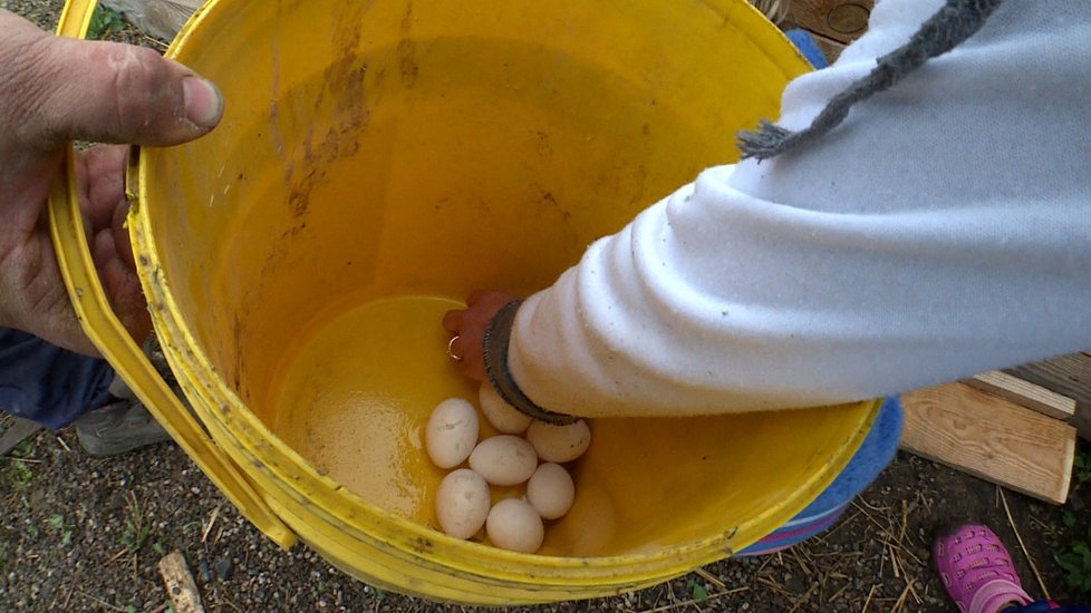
Depth estimate for the pile of egg at 501,470, please. Round it. Spell it out.
Answer:
eighty-two centimetres
Find which of the gray fleece trim at 502,371 and the wooden plank at 991,439 lies farther from the camera.
Answer:
the wooden plank
what is distance of the dark shoe at 118,429 to the camera
Round it. Spell it out.
Answer:
eighty-eight centimetres
Tell me which of the white egg at 462,503 and pixel 1087,57 is more distant from the lens.
Answer:
the white egg at 462,503
how far apart the gray fleece trim at 502,371 and the pile of egg at 501,470
Round it. Spell it out.
Answer:
ten centimetres
So how far away from us is pixel 1045,401 in this picture? Round it. Spell it out.
Answer:
ninety-five centimetres
Work out whether pixel 436,67 or pixel 880,317 is the more distant one.
Answer:
pixel 436,67
What is the direct line distance between the white egg at 462,503 and the wooden plank at 991,439? Round it. Spell it out.
Answer:
fifty-one centimetres
